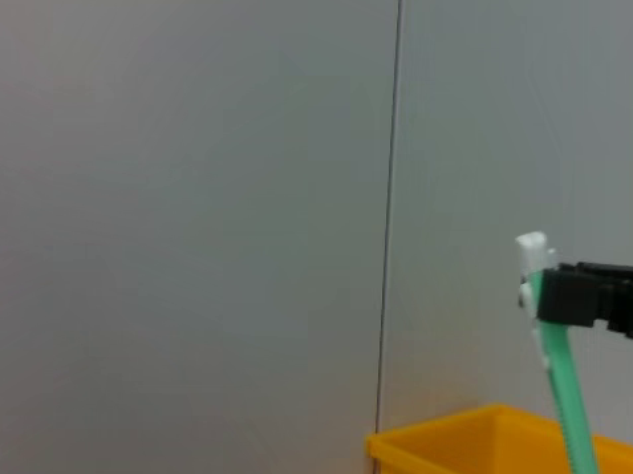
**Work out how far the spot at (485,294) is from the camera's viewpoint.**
59.2 centimeters.

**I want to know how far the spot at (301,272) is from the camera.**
46.3 centimeters.

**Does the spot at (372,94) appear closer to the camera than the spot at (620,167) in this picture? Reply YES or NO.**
YES.

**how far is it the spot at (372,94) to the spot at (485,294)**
18.8 centimeters.

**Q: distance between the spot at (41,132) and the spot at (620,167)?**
52.8 centimeters.

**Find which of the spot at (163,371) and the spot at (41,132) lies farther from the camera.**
The spot at (163,371).

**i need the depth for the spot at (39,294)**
35.5 centimeters.

